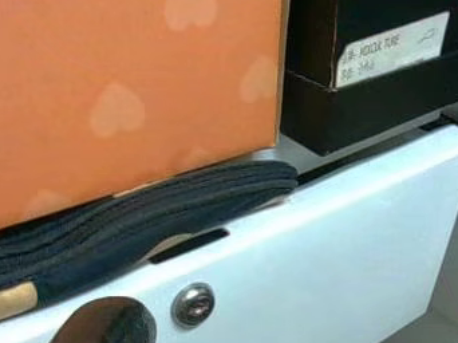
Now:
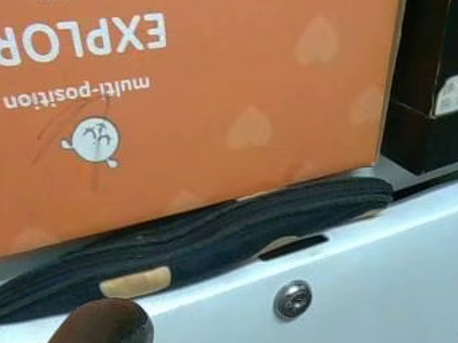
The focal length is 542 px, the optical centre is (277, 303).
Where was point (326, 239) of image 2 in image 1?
[226, 233]
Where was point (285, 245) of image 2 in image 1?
[178, 245]
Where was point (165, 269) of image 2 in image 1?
[29, 286]
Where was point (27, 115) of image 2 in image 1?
out of view
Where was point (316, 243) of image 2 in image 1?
[215, 238]
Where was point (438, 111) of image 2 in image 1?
[339, 83]
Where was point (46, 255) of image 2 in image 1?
out of view
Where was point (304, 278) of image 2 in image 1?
[204, 279]
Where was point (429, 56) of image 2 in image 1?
[324, 19]
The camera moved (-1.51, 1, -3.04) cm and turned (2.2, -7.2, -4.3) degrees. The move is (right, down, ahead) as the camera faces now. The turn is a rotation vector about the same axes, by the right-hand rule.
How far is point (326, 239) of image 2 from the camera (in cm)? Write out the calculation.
Same point in image 1: (226, 233)
Lens distortion: small
With the camera's turn undone = (226, 233) rotated by (-2.2, 7.2, 4.3) degrees = (299, 253)
Shift in x = 299 - 326 = -27 px
Pixels from centre = 299 - 277 = 22 px
Depth = (focal length * move right - pixels from centre * move ahead) / shift = (542 * (-1.51) - 22 * (-3.04)) / (-27) = (-818.42 - (-66.88)) / (-27) = -751.54 / (-27) = 27.8 cm
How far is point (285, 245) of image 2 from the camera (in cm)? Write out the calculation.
Same point in image 1: (178, 245)
Lens distortion: small
With the camera's turn undone = (178, 245) rotated by (-2.2, 7.2, 4.3) degrees = (251, 262)
Shift in x = 251 - 285 = -34 px
Pixels from centre = 251 - 277 = -26 px
Depth = (focal length * move right - pixels from centre * move ahead) / shift = (542 * (-1.51) - (-26) * (-3.04)) / (-34) = (-818.42 - 79.04) / (-34) = -897.46 / (-34) = 26.4 cm
